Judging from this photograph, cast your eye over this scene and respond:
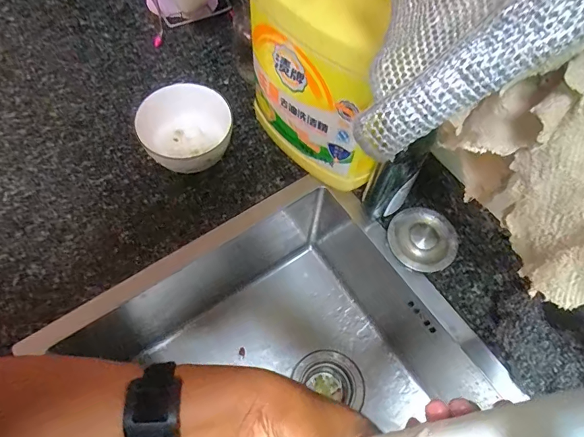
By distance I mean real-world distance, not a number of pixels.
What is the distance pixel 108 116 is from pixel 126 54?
0.14 m

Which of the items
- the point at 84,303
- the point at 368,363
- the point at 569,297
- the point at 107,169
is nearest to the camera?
the point at 569,297

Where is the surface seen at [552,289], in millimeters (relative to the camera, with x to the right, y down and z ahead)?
(124, 34, 201)

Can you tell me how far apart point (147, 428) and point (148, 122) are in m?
0.39

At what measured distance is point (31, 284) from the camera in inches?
18.84

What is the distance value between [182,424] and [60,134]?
0.45 metres

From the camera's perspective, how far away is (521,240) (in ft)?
0.74

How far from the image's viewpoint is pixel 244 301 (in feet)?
2.30

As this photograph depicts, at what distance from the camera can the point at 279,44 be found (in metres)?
0.42

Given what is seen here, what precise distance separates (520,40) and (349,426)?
0.26 meters

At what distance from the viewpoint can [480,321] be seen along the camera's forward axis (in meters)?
0.48

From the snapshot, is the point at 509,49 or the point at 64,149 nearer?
the point at 509,49

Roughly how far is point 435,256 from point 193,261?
0.29 metres

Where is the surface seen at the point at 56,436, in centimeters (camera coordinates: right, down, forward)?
(-15.0, 13.9, 26.8)

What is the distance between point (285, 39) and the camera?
406 millimetres

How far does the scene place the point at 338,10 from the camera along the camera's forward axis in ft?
1.17

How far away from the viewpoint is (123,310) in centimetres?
48.6

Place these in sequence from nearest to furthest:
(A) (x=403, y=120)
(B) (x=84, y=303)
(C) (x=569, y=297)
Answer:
1. (A) (x=403, y=120)
2. (C) (x=569, y=297)
3. (B) (x=84, y=303)

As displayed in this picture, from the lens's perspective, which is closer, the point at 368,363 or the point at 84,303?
the point at 84,303

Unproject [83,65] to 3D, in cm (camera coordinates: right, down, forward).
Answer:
(-31.4, -23.1, 63.2)

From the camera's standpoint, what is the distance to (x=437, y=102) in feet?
0.51

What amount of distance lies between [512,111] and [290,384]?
0.761 ft
